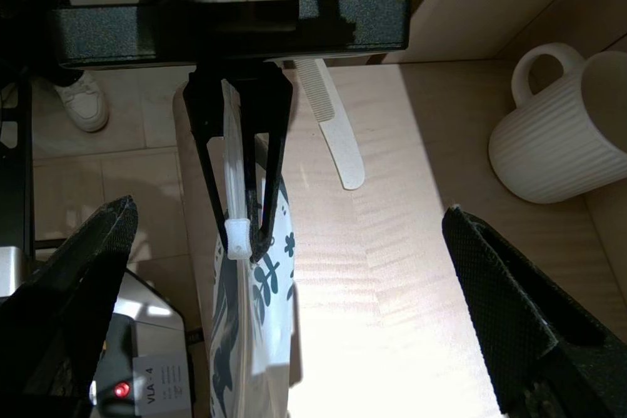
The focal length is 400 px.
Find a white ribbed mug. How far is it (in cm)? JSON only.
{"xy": [574, 125], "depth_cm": 29.1}
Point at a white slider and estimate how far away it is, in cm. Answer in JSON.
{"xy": [235, 237], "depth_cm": 12.0}
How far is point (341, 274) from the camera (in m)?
0.317
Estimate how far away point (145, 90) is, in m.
1.205
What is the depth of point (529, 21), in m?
0.373
